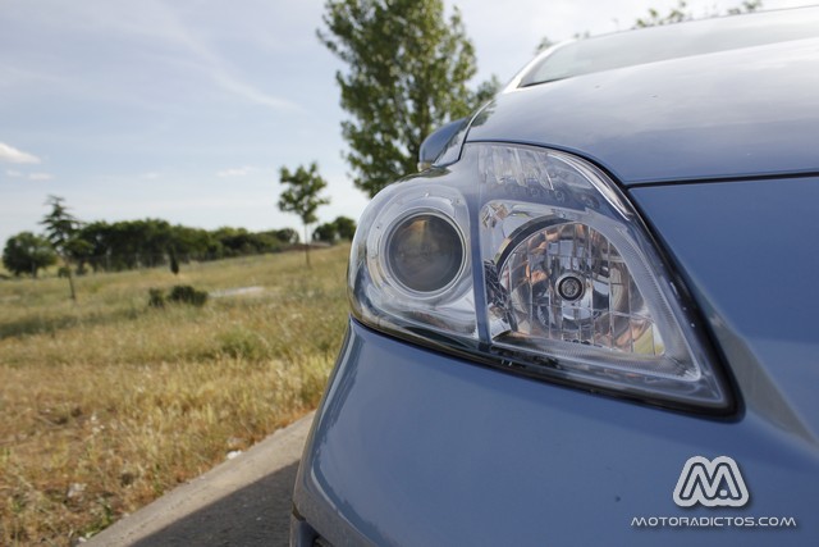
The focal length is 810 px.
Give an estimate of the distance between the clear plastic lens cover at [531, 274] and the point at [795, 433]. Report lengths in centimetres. 27.9
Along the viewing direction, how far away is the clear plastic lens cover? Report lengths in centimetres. 82.2
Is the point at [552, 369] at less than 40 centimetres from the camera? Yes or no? No.
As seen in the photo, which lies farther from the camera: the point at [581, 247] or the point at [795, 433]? point at [581, 247]
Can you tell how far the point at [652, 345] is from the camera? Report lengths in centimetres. 76.7
